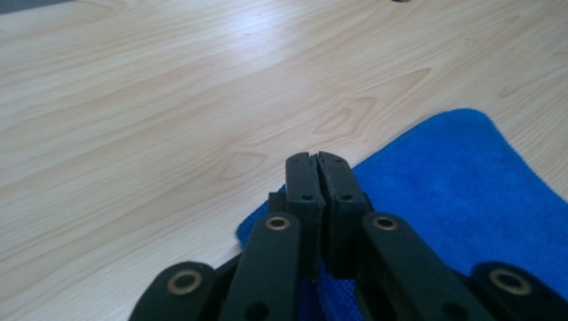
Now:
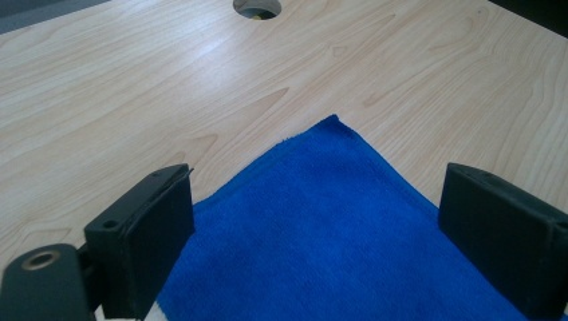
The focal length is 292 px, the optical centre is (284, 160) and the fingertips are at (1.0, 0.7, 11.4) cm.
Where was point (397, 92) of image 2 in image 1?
[528, 89]
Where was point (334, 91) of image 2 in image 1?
[471, 78]
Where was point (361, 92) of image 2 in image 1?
[495, 83]
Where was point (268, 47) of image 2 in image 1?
[407, 28]
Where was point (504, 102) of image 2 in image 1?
out of view
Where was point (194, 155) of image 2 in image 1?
[359, 112]
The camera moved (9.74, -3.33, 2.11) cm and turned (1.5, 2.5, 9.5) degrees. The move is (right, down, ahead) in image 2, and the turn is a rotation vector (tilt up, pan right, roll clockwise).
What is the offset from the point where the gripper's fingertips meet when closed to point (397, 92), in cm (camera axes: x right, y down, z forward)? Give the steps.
Same point in image 1: (528, 89)
Lens distortion: small
Corrected for the turn = (528, 89) rotated by (-1.5, -2.5, -9.5) degrees = (492, 63)
Parallax in x = 492 - 397 = 95 px
Pixels from centre = 492 - 284 = 208 px
Depth = (focal length * move right - pixels from centre * move ahead) / parallax = (292 * 9.74 - 208 * 2.11) / 95 = (2844.08 - 438.88) / 95 = 2405.2 / 95 = 25.3 cm
Right of the camera = (x - centre x) * depth / focal length = (397 - 284) * 25.3 / 292 = 9.8 cm
Down from the camera = (y - centre y) * depth / focal length = (92 - 160) * 25.3 / 292 = -5.9 cm
From the fingertips = (right, down, depth) - fingertips = (9.8, -5.9, 25.3) - (1.0, 0.7, 11.4) = (8.8, -6.6, 13.9) cm
Between the fingers? no
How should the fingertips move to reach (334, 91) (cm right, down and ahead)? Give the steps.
Same point in image 1: (471, 78)
Lens distortion: small
Corrected for the turn = (471, 78) rotated by (-1.5, -2.5, -9.5) degrees = (437, 60)
Parallax in x = 437 - 334 = 103 px
Pixels from centre = 437 - 284 = 153 px
Depth = (focal length * move right - pixels from centre * move ahead) / parallax = (292 * 9.74 - 153 * 2.11) / 103 = (2844.08 - 322.83) / 103 = 2521.25 / 103 = 24.5 cm
Right of the camera = (x - centre x) * depth / focal length = (334 - 284) * 24.5 / 292 = 4.2 cm
Down from the camera = (y - centre y) * depth / focal length = (91 - 160) * 24.5 / 292 = -5.8 cm
From the fingertips = (right, down, depth) - fingertips = (4.2, -5.8, 24.5) - (1.0, 0.7, 11.4) = (3.2, -6.5, 13.1) cm
Between the fingers? no
